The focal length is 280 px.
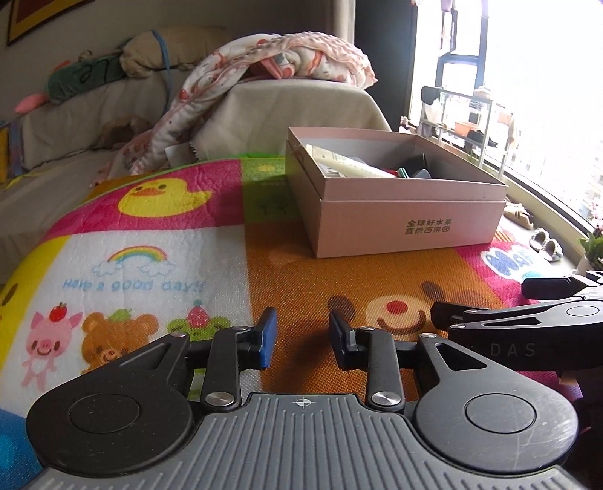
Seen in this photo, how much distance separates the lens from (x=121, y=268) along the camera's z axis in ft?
0.653

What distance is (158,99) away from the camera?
863mm

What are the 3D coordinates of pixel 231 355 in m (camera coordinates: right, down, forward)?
(-0.021, 0.032, 0.079)

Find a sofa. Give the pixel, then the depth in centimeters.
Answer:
(282, 109), 43.5 centimeters

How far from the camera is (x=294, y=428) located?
0.051 m

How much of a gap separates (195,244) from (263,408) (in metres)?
0.203

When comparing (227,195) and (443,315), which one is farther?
(227,195)

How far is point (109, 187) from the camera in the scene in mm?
367

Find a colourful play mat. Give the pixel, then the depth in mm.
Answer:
(150,264), 208 mm

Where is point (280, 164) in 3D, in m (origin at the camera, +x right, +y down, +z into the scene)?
(-0.032, -0.128, 0.416)

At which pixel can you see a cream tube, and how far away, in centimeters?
(351, 166), 28.2 centimeters

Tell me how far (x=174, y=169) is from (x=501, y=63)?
9.138 feet

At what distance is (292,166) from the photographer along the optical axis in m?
0.316

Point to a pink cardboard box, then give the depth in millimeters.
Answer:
[410,222], 221 millimeters

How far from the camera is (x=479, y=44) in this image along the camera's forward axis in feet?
5.626

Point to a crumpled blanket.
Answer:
[286,56]

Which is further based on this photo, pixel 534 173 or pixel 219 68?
pixel 534 173

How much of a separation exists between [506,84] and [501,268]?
2.582 m

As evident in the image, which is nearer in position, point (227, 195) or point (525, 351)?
point (525, 351)

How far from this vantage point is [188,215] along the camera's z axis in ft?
0.923

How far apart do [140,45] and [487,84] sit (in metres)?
2.675

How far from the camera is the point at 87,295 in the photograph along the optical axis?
0.168m
